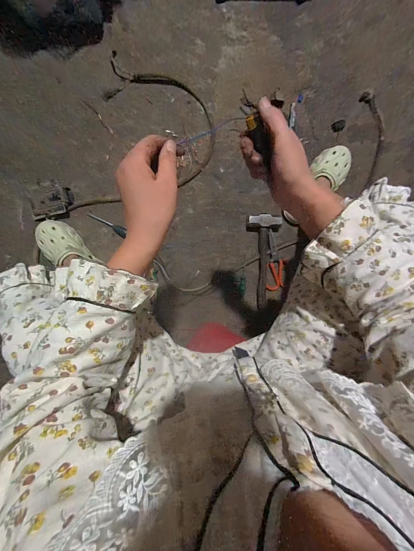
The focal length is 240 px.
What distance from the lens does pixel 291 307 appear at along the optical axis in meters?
0.486

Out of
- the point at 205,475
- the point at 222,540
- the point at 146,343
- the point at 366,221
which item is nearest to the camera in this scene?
the point at 222,540

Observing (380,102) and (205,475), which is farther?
(380,102)

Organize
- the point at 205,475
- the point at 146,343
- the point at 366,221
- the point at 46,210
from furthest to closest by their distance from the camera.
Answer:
the point at 46,210 > the point at 146,343 > the point at 366,221 > the point at 205,475

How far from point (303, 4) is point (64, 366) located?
1.091 m

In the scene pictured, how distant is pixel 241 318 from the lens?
77.7 cm

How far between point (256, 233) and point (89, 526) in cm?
70.5

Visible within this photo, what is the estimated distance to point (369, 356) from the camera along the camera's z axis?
0.993 feet

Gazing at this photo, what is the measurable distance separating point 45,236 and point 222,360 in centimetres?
60.5

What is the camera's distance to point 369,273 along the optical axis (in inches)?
11.80

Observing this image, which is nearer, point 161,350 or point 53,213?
point 161,350

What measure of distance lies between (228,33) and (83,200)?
66.5cm

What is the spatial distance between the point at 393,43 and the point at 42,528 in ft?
4.220

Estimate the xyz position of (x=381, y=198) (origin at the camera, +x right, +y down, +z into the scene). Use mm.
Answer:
(305, -135, 413)

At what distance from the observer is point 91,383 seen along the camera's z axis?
263 mm

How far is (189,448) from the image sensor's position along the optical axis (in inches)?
9.03

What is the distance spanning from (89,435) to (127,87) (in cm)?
88.4

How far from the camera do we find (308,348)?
16.92 inches

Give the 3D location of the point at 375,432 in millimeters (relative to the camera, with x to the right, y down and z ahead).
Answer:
(139, 130, 195)

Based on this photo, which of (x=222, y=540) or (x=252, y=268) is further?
(x=252, y=268)

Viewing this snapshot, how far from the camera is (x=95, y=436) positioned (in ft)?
0.738

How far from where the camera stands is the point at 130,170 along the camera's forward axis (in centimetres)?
24.8

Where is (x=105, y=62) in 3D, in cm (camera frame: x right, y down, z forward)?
(-29.8, -62.6, 69.4)
